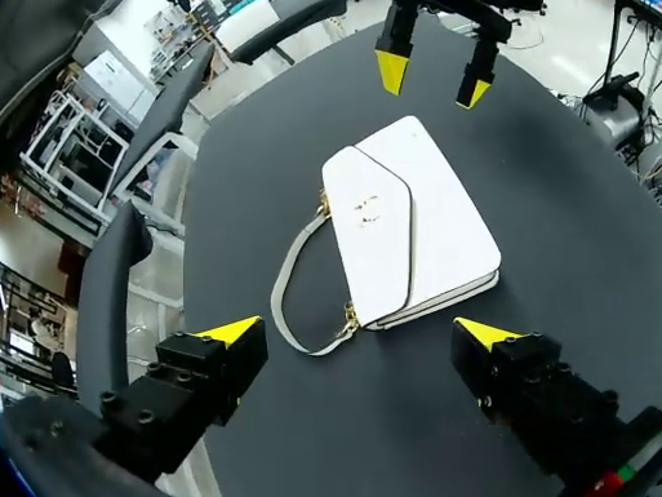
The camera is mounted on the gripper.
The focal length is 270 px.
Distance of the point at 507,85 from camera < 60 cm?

yes

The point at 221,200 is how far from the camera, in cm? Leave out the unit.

49.7

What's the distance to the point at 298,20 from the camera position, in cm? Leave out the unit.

99.1

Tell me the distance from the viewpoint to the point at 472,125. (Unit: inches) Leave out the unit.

11.8

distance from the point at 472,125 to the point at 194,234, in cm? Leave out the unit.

52.4

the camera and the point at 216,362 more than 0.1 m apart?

no

